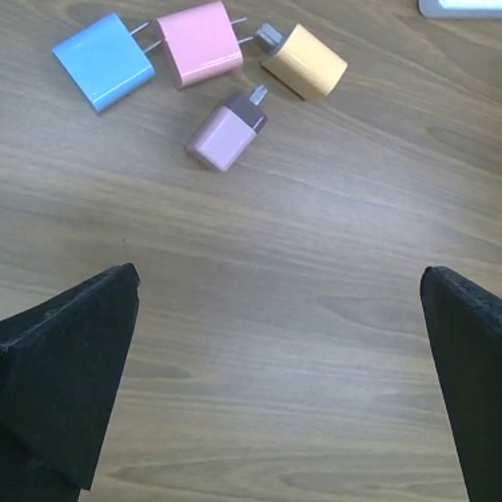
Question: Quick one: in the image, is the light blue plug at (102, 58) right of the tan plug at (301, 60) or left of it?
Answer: left

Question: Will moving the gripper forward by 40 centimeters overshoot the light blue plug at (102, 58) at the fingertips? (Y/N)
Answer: Y

